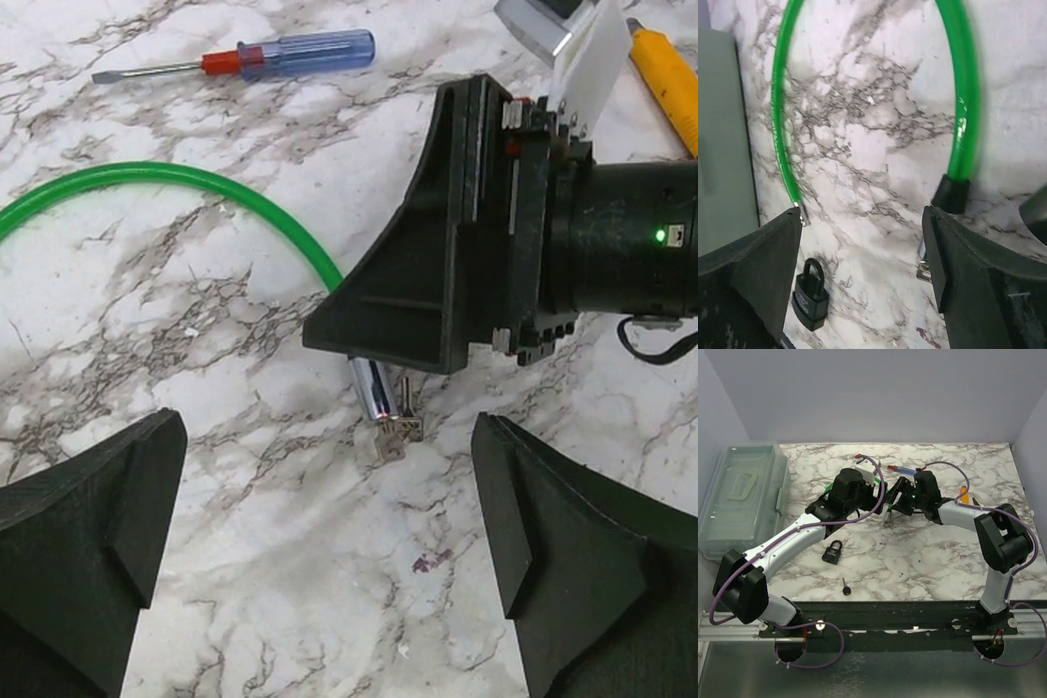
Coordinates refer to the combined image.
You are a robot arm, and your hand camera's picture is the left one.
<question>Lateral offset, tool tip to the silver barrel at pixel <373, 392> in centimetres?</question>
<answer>1.8 cm right</answer>
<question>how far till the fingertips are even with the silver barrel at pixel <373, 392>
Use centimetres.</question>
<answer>Approx. 11.8 cm</answer>
